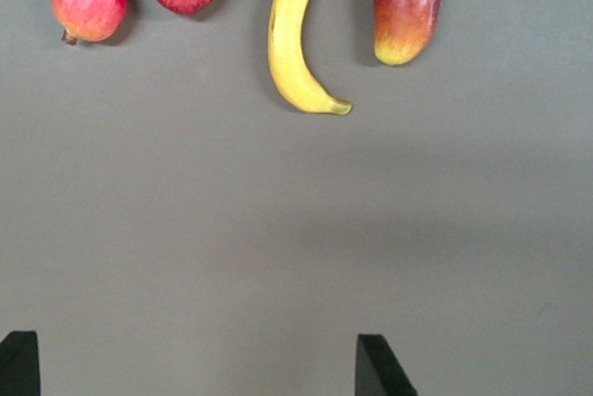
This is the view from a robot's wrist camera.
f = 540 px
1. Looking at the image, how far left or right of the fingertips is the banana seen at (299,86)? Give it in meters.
Right: 0.083 meters
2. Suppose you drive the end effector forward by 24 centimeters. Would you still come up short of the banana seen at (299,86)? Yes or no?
Yes
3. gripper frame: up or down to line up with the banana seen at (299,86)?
Up
